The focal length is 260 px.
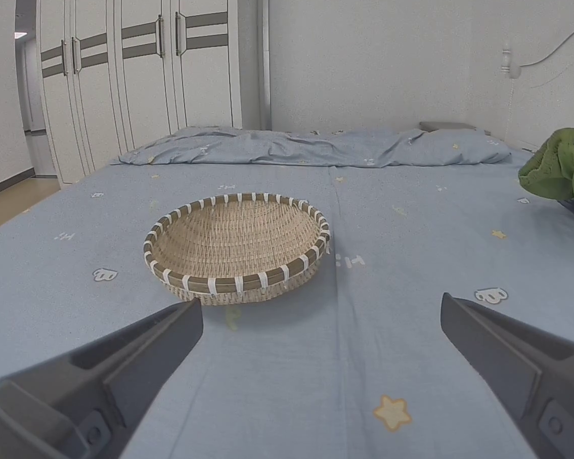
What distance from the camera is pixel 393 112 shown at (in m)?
1.685

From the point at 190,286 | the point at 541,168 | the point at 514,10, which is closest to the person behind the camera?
the point at 190,286

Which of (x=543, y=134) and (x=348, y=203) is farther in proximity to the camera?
(x=543, y=134)

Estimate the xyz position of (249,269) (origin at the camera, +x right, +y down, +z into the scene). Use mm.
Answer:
(-60, 64, 429)

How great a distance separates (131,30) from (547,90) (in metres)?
2.222

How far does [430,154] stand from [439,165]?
0.049m

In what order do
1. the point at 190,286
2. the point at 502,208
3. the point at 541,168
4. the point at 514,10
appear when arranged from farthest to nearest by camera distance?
the point at 514,10 > the point at 502,208 > the point at 541,168 > the point at 190,286

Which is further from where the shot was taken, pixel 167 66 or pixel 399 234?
pixel 167 66

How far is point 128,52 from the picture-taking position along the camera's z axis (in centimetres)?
118.0

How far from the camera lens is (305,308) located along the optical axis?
35.6cm

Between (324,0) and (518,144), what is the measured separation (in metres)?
1.558

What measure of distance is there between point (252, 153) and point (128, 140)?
3.531 feet

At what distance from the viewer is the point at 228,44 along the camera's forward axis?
1.136 m

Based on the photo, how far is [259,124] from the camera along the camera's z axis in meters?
1.758

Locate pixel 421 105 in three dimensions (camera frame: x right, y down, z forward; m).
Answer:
(0.994, -0.893, 1.629)

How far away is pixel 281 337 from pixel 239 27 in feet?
4.698

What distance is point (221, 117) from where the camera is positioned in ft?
4.445

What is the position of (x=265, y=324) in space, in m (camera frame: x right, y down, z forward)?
(-0.028, 0.121, 0.337)

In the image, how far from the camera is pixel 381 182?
71.8cm

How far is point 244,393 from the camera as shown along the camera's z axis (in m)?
0.257

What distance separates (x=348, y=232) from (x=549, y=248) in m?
0.421

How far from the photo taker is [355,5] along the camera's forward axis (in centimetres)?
132.3

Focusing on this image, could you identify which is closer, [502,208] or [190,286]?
[190,286]
